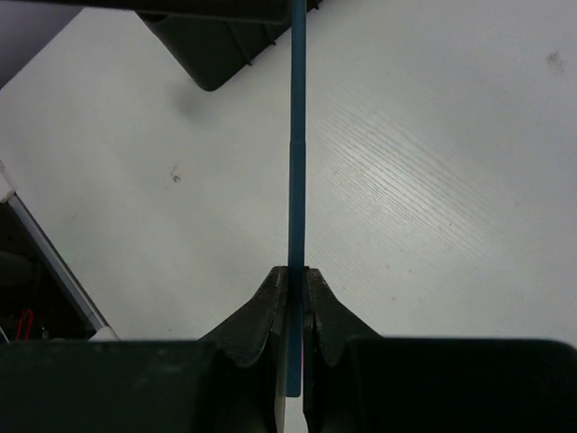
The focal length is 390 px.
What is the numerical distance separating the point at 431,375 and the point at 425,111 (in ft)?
1.134

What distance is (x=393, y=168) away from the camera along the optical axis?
0.334m

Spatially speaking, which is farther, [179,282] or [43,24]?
[43,24]

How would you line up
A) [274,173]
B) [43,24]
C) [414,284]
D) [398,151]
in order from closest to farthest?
[414,284] < [398,151] < [274,173] < [43,24]

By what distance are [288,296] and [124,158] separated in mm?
337

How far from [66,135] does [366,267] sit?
36.1 cm

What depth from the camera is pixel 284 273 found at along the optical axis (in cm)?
13.5

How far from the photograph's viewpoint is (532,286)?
0.920ft

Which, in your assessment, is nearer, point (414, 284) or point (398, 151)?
point (414, 284)

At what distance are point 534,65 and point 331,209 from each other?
0.699 ft

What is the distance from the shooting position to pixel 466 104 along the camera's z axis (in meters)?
0.335

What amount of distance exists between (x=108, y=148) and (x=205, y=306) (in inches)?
8.16

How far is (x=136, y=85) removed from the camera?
0.436m

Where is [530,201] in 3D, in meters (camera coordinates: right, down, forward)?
(0.188, -0.012, 0.298)

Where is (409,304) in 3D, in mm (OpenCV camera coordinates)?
(93, 67, 298)

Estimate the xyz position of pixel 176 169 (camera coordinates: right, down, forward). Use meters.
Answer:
(-0.110, -0.046, 0.389)

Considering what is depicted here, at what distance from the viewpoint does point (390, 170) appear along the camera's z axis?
13.14 inches

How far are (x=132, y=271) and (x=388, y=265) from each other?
9.15 inches

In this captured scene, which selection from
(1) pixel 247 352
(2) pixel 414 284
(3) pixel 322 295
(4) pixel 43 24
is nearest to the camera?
(1) pixel 247 352

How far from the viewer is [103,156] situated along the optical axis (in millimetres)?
417

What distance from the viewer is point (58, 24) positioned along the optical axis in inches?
20.98

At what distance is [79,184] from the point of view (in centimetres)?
41.5

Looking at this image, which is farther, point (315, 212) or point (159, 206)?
point (159, 206)
